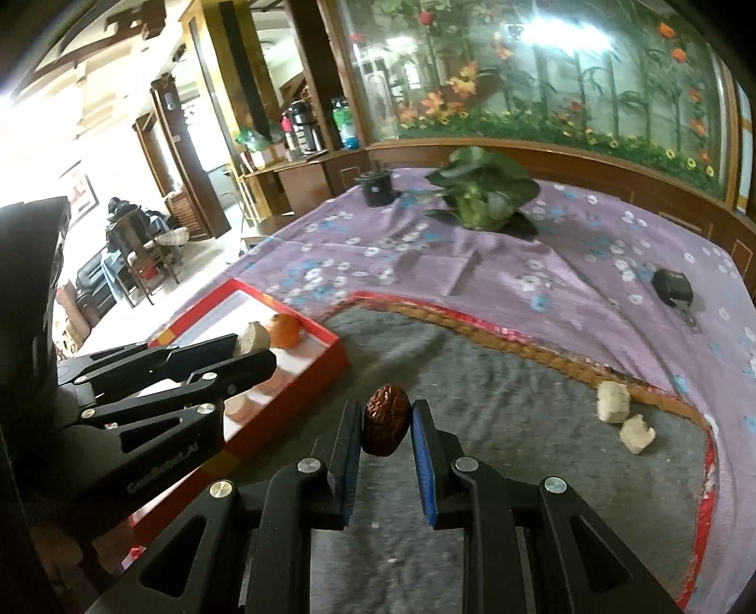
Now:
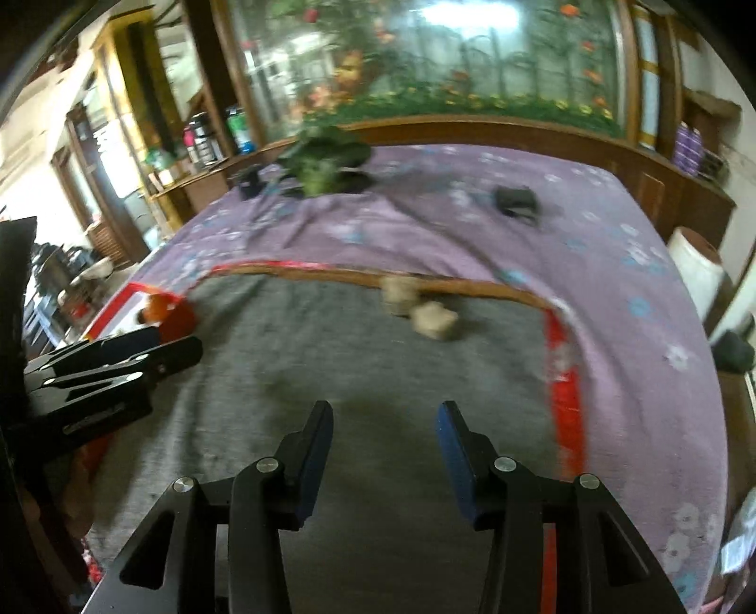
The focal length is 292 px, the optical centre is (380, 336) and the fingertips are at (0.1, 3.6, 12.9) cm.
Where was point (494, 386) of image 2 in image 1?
[667, 502]
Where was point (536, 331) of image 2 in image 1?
[699, 453]
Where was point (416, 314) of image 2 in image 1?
[626, 427]
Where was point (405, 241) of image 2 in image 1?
[592, 321]
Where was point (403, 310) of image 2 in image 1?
[616, 420]
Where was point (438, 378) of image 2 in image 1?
[631, 492]
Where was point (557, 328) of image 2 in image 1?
[711, 450]
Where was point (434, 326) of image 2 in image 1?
[641, 443]
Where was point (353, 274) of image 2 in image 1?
[557, 357]
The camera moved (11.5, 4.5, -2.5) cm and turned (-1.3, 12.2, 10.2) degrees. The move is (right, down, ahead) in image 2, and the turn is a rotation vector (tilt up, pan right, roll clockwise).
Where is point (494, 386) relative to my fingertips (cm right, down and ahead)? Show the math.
Match in image 1: (667, 502)
Lens distortion: too large to triangulate
Depth ≈ 16.0 cm
Right of the camera ≈ 6.7 cm
Down from the camera ≈ 2.9 cm
Offset = (right, down, depth) - fingertips = (6.7, 2.9, 16.0) - (0.1, 3.6, 12.9) = (6.6, -0.7, 3.1) cm
Would closing now pinch that exact spot? no
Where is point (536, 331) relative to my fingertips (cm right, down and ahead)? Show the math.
Match in image 1: (699, 453)
Lens distortion: too large to triangulate
Depth ≈ 17.1 cm
Right of the camera ≈ 10.1 cm
Down from the camera ≈ -0.3 cm
Offset = (right, down, depth) - fingertips = (10.1, -0.3, 17.1) - (0.1, 3.6, 12.9) = (10.0, -3.9, 4.2) cm
Would closing now pinch that exact spot? no
